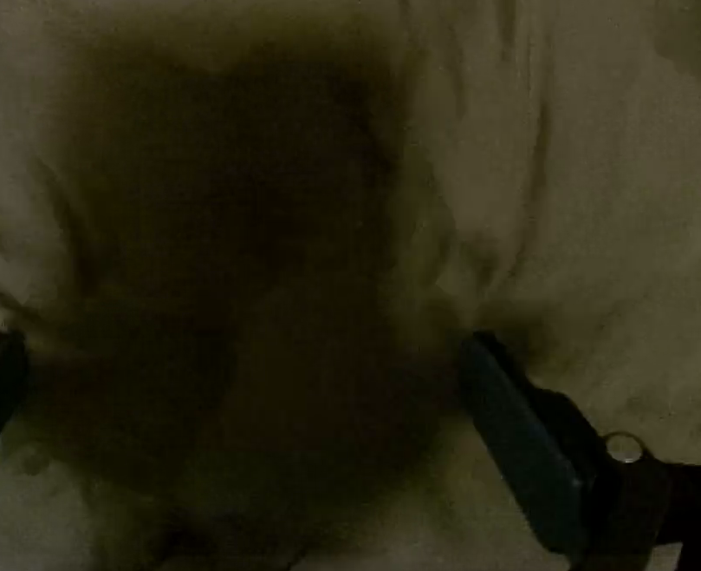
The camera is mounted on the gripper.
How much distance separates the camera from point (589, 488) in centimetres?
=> 7.6 centimetres
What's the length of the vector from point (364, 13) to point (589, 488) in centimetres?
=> 14.9 centimetres
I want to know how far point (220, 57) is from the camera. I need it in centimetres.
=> 14.6 centimetres
